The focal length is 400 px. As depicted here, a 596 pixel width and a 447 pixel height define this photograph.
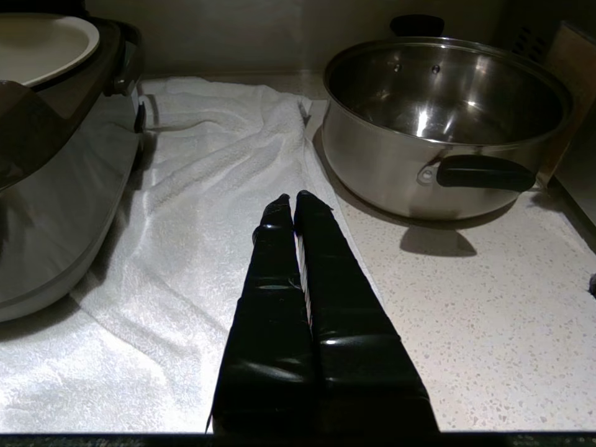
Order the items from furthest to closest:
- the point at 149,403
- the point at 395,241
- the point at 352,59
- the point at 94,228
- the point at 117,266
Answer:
the point at 352,59 > the point at 395,241 > the point at 117,266 > the point at 94,228 > the point at 149,403

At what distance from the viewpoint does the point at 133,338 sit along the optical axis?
31.8cm

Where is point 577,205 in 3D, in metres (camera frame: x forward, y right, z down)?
(0.460, 0.307, -0.020)

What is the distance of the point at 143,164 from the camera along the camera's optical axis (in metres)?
0.471

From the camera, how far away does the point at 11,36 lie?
417 mm

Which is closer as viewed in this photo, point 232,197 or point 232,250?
point 232,250

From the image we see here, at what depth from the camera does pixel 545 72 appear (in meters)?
0.440

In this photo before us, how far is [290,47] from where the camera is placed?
1.969 ft

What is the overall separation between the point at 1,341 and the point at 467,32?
675mm

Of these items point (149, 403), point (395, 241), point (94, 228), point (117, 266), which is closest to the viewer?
point (149, 403)

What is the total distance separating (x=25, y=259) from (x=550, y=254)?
461 mm

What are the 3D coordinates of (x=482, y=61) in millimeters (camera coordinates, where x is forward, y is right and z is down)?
(501, 224, -197)

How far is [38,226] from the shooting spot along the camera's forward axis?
0.259m

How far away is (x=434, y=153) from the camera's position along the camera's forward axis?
0.358m

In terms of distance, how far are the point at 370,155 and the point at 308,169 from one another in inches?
4.41

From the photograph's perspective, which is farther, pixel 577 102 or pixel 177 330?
pixel 577 102

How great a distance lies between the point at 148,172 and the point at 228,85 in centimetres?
20.5

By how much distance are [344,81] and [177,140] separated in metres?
0.222

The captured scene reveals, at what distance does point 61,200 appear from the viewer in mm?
271

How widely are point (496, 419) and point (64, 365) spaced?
0.327m

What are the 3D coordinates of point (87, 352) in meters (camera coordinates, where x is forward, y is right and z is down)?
(0.307, -0.169, 0.105)

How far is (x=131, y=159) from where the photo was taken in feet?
1.377

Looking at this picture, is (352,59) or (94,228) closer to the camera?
(94,228)
